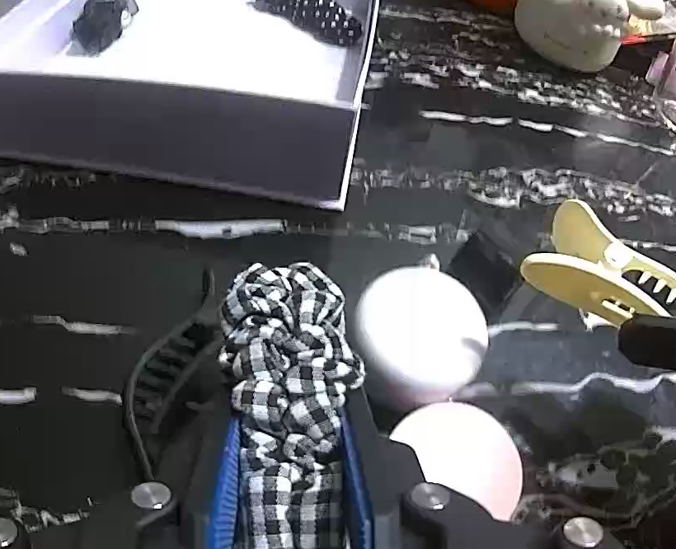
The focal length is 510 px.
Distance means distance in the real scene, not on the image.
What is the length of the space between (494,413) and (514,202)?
0.126 metres

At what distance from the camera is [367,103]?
30.4cm

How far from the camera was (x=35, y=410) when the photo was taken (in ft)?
0.544

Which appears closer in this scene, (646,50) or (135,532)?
(135,532)

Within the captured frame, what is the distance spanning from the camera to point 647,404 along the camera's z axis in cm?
20.3

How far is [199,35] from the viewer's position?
1.074 feet

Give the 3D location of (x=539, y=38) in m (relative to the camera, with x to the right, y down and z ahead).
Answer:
(0.171, -0.193, 0.364)

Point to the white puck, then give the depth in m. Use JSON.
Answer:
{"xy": [423, 335], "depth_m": 0.170}

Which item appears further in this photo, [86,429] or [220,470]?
[86,429]

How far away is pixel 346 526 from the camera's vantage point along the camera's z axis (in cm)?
9.5

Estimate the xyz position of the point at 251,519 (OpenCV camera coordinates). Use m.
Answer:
(-0.017, 0.051, 0.094)

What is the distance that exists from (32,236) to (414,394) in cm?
18.8

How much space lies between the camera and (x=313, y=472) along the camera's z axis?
0.331 ft

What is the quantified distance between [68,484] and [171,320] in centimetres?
7.9

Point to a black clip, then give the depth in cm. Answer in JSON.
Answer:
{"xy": [100, 21], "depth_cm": 29.4}

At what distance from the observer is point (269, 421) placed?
0.337 feet

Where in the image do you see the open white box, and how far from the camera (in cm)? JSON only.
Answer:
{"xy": [157, 121], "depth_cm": 21.5}

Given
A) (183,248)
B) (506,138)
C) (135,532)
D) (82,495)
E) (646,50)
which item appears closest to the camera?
(135,532)

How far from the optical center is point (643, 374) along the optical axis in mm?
212

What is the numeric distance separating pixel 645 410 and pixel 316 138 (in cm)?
19.9

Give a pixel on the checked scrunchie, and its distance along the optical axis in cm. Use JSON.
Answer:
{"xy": [290, 396], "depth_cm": 10.8}

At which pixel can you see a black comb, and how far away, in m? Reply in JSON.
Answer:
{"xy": [161, 368], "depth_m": 0.183}
